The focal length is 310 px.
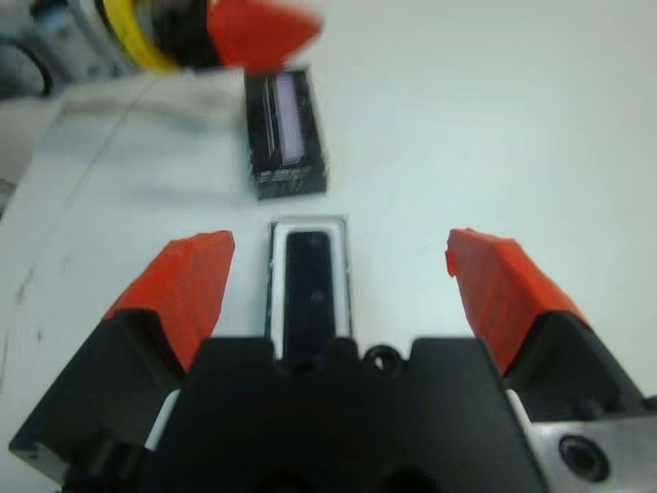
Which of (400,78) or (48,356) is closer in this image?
(48,356)

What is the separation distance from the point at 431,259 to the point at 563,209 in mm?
118

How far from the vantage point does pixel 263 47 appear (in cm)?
16.9

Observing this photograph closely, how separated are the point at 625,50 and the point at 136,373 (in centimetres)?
53.5

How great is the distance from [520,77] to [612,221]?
6.78 inches

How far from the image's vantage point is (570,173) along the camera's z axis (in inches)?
9.92

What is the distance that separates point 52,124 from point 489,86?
390mm

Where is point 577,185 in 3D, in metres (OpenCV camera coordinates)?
(0.194, -0.066, 0.247)

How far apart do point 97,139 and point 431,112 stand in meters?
0.284

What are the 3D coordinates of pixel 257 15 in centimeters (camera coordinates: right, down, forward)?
(-4.2, -12.9, 15.7)

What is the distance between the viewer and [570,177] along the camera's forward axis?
250 mm

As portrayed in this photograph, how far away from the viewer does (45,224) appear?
0.208 metres

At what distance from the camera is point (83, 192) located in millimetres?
221

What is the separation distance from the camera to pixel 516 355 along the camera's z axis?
0.083 meters

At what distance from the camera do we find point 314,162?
216 mm

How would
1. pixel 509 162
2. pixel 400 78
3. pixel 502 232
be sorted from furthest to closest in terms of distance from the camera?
pixel 400 78 > pixel 509 162 > pixel 502 232

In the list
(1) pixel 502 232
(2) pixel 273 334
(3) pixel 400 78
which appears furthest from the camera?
(3) pixel 400 78

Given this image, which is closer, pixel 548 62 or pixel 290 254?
pixel 290 254

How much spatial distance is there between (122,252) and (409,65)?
0.306 m

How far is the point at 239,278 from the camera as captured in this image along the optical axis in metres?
0.201

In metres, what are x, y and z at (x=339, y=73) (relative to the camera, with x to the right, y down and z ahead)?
(0.001, -0.187, 0.296)

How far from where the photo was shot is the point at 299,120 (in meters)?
0.231

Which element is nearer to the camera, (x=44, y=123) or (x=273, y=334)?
(x=273, y=334)
